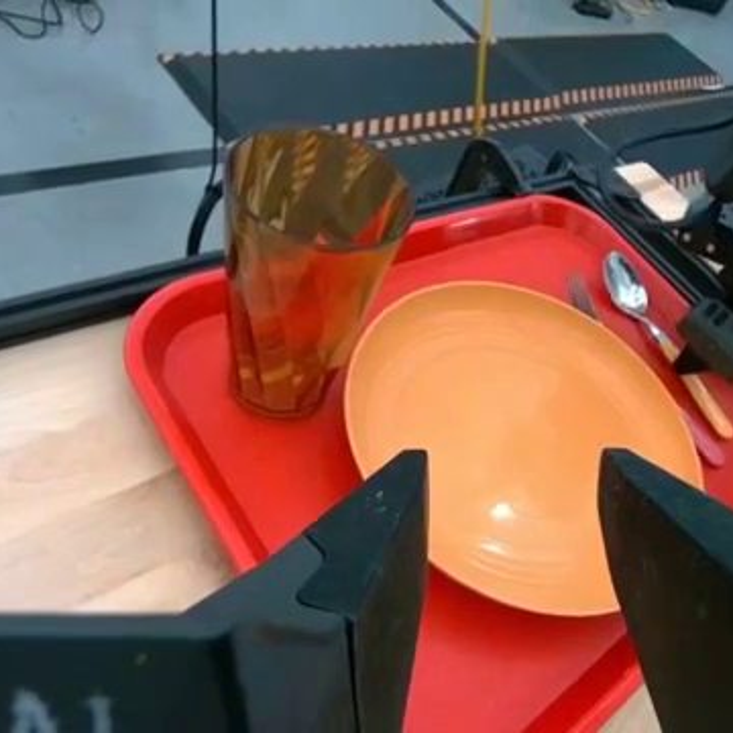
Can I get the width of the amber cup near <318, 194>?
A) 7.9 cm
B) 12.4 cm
A
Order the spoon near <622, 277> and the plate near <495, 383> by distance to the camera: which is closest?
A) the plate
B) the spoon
A
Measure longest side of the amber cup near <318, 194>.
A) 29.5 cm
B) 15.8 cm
B
